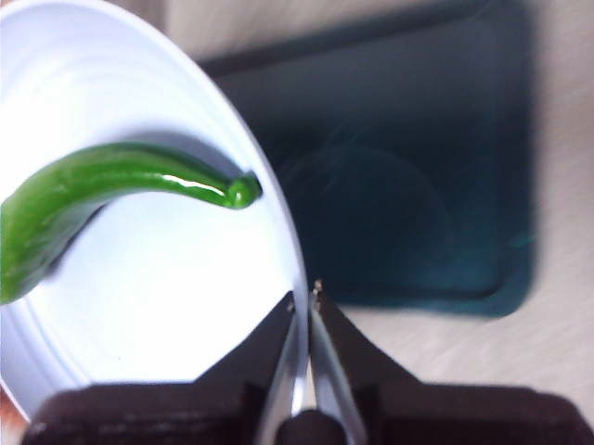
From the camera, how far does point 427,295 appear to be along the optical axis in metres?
0.226

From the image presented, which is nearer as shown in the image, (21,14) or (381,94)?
(21,14)

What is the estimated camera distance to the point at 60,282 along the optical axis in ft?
0.665

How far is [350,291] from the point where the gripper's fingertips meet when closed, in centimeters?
11.5

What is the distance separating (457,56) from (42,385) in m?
0.266

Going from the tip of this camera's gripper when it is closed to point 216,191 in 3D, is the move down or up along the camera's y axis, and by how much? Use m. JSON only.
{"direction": "up", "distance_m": 0.036}

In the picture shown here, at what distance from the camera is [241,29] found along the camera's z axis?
0.932 feet

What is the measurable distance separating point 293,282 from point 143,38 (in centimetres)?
9.3

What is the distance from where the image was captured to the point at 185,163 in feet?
0.475

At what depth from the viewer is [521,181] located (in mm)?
207

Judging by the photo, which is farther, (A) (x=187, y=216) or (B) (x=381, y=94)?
(B) (x=381, y=94)

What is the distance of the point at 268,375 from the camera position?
0.082m

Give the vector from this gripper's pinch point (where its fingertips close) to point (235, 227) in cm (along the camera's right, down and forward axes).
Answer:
(-2.5, -2.4, 2.0)

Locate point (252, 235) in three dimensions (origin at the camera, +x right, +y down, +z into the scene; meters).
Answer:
(-0.019, 0.005, 0.150)

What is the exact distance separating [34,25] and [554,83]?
8.85 inches

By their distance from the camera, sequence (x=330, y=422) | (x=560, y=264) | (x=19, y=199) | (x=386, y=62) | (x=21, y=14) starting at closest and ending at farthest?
(x=330, y=422), (x=21, y=14), (x=19, y=199), (x=560, y=264), (x=386, y=62)

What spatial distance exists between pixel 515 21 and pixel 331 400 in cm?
20.8

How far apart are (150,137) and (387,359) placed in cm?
12.1

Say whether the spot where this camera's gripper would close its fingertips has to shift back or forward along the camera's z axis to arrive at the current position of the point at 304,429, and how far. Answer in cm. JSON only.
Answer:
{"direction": "back", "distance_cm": 6.2}

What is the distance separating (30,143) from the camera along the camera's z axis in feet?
0.595

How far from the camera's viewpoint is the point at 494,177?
0.213m

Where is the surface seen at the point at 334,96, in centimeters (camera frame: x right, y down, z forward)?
(1.8, -7.5, 25.1)

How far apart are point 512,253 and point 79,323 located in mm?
214

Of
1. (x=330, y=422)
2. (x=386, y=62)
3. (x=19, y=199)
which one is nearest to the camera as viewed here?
(x=330, y=422)

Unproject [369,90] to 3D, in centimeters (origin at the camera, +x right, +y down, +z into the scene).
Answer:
(3.8, -7.6, 24.2)

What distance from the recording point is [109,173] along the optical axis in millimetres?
154
